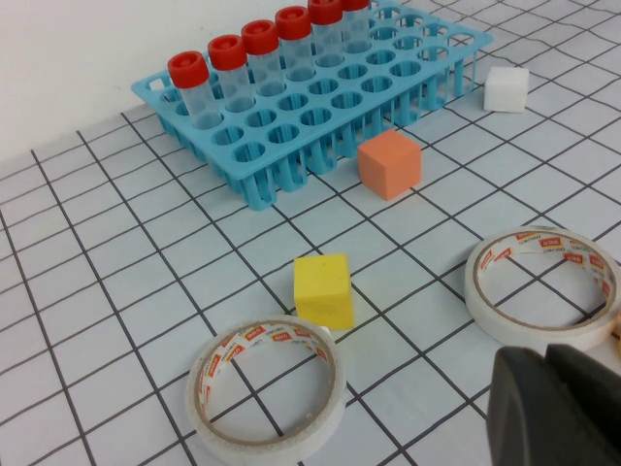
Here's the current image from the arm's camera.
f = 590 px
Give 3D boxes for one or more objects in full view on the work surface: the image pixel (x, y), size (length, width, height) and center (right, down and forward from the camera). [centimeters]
- yellow cube: [322, 284], [3.4, 3.3, 3.6], [1.0, 4.0, 37.5] cm

